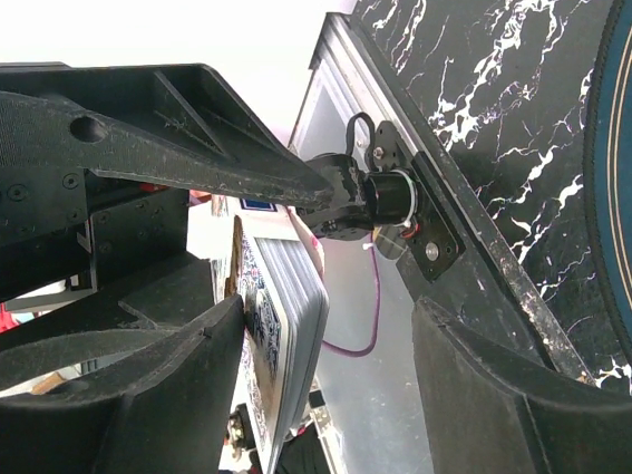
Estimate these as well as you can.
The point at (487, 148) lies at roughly 40.1 centimeters from the camera.
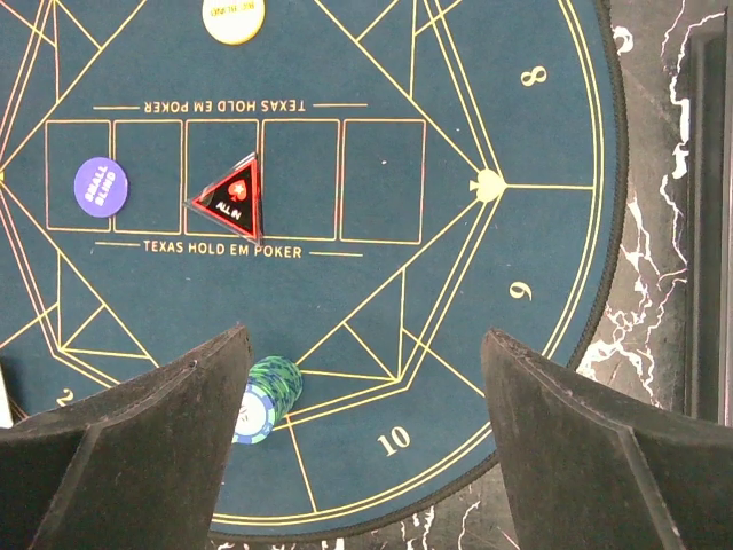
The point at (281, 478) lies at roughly 35.8 centimeters from the camera.
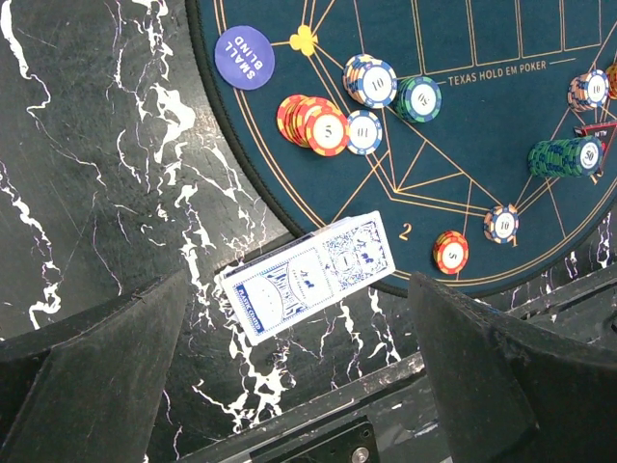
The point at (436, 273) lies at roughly 39.9 centimeters from the camera.
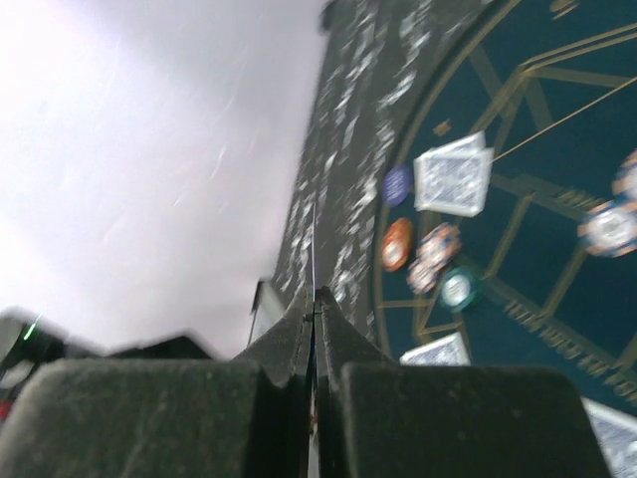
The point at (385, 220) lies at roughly 52.0 centimeters from the camera.
